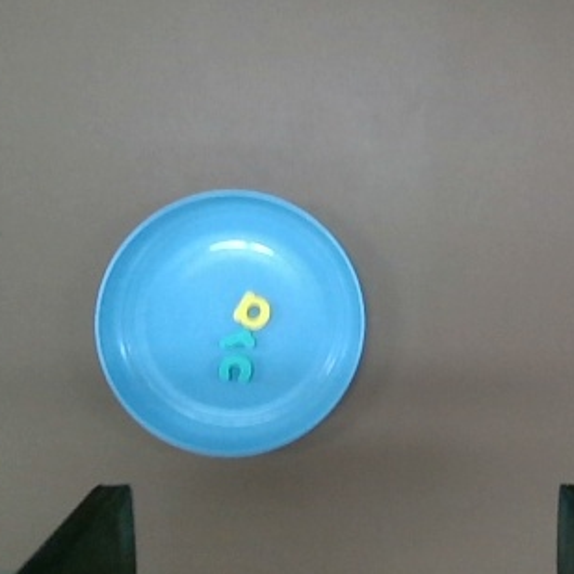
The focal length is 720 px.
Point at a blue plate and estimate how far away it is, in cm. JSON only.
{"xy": [229, 313], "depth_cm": 55.0}
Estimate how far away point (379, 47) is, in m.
0.569
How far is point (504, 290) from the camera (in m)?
0.579
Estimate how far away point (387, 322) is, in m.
0.570
